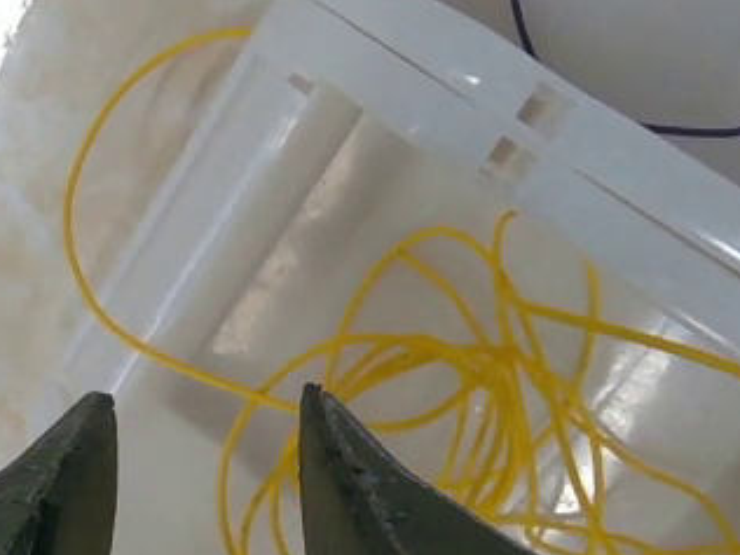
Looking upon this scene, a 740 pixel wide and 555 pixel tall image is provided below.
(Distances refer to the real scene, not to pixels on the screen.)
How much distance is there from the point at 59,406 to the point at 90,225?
0.050 metres

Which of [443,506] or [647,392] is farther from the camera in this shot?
[647,392]

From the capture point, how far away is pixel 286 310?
9.32 inches

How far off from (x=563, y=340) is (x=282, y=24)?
0.102 m

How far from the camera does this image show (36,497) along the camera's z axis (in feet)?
0.301

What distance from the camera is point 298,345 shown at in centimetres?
23.8

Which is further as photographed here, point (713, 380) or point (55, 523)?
point (713, 380)

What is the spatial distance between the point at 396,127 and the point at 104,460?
2.89 inches

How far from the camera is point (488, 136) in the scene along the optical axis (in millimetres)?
153

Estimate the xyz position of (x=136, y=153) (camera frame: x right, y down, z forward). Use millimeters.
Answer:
(-61, -32, 234)

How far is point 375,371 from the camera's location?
0.237 meters

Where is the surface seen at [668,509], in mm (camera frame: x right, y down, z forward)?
(72, 57, 236)

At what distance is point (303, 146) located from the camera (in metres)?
0.224

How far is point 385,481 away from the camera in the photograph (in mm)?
105

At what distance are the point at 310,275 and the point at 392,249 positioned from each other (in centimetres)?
2.2

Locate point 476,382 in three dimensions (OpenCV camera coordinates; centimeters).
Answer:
(2.6, 2.6, 23.5)

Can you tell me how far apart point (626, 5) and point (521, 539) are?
0.132m

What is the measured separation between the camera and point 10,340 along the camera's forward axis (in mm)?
247

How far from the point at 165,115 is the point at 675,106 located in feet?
0.401

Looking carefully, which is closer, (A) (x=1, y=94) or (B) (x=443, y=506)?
(B) (x=443, y=506)

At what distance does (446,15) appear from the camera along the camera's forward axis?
0.158m
